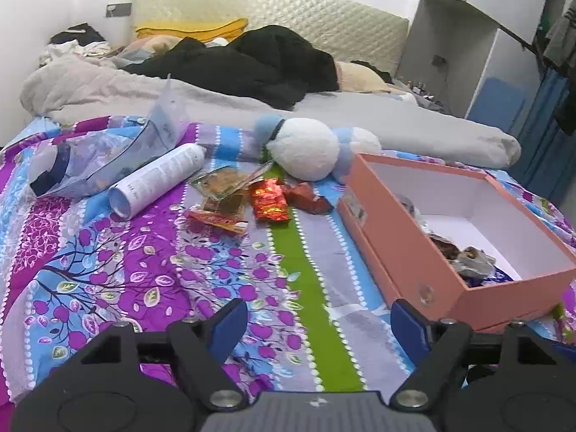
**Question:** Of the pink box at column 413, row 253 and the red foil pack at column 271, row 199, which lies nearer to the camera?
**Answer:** the pink box

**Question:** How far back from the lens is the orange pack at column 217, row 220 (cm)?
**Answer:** 44.9 cm

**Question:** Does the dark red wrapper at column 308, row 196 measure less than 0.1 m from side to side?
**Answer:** yes

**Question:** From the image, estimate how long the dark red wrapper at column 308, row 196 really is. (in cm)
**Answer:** 9.4 cm

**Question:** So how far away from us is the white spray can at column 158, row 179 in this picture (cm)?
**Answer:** 44.0 cm

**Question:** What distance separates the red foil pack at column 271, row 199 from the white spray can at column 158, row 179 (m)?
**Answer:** 0.187 m

